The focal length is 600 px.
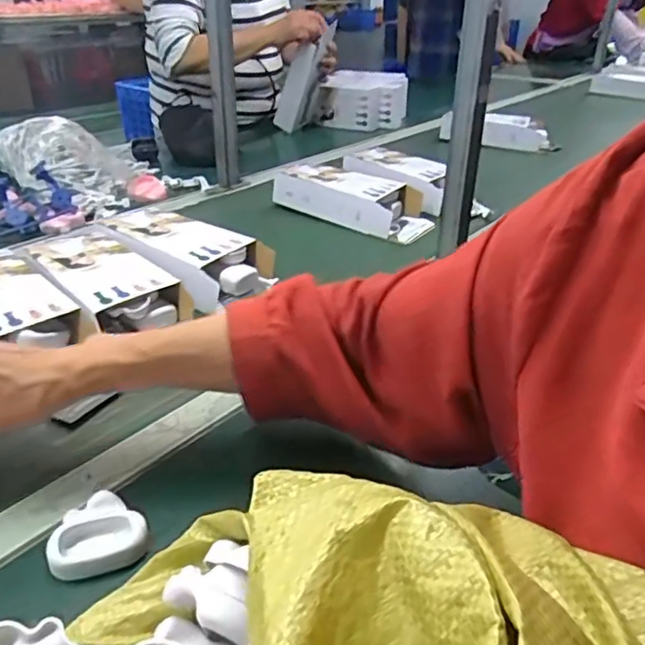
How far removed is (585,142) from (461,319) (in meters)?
1.64

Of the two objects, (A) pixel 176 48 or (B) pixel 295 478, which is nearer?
(B) pixel 295 478

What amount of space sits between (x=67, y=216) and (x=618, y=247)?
77.0 centimetres

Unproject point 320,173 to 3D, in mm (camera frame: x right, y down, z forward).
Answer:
(-3, -237, 948)

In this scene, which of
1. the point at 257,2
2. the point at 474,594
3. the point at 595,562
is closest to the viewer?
the point at 474,594

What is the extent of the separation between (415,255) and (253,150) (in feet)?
2.54

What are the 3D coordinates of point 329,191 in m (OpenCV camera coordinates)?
(0.010, -0.200, 0.910)

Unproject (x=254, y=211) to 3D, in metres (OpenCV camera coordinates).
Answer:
(-0.110, -0.178, 0.958)

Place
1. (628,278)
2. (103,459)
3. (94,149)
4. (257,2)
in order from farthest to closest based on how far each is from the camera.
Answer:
(257,2) → (94,149) → (103,459) → (628,278)

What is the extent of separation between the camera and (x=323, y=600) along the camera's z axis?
0.20 metres

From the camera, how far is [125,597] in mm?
349

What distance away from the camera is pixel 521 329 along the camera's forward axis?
0.29 m

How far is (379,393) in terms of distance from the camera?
1.331ft

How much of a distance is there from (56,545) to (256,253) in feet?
1.36

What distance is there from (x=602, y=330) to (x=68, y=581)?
1.145 feet

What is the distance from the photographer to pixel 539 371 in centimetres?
28.6

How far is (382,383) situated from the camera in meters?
0.40

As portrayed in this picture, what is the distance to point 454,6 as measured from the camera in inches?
95.19

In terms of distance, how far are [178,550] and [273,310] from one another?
17.0 cm

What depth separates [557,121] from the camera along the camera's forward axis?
1.81 m

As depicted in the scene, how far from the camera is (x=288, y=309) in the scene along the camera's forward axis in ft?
1.40

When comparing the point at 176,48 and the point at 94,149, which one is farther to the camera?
the point at 176,48

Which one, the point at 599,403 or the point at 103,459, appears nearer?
the point at 599,403
